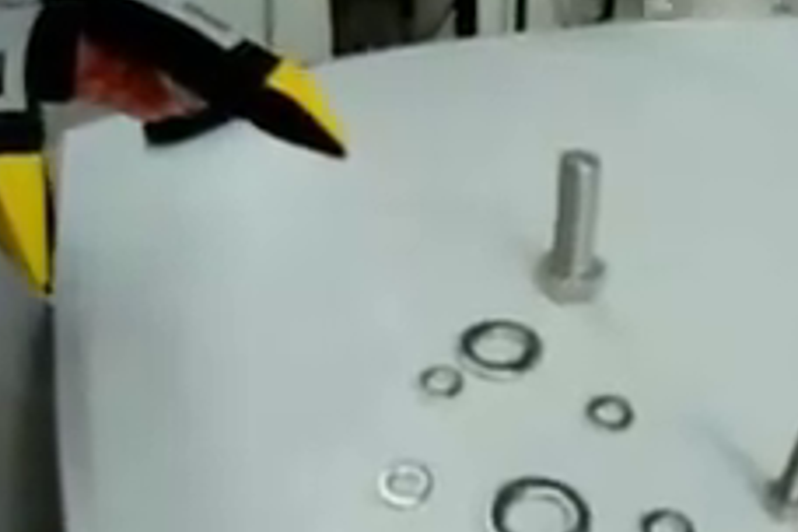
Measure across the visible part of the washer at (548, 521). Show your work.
Actual span: about 3.4 cm
Opposite edges: (488, 521), (589, 521)
Span in the image = 589 - 488 = 101 px
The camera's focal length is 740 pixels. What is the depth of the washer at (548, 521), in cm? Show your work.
Distance from the camera = focal length * actual span / span in the image = 740 * 3.4 / 101 = 24.9 cm
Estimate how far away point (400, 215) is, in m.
0.405
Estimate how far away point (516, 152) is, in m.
0.472
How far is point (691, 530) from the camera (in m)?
0.244
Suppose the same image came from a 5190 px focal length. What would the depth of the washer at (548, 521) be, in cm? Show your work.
Distance from the camera = focal length * actual span / span in the image = 5190 * 3.4 / 101 = 174.7 cm
